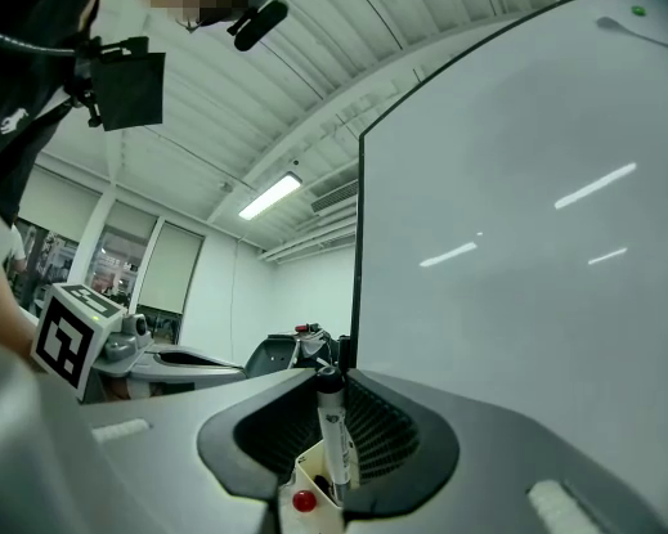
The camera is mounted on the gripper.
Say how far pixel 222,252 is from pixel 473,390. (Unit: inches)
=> Approximately 142.5 inches.
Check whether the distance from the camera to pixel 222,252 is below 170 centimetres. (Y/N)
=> N.
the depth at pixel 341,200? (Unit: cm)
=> Approximately 204.0 centimetres.
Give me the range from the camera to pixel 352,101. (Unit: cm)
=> Approximately 111.0 centimetres.
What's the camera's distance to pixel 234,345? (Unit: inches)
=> Approximately 119.8 inches.
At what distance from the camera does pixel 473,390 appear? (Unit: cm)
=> Approximately 16.5 centimetres.
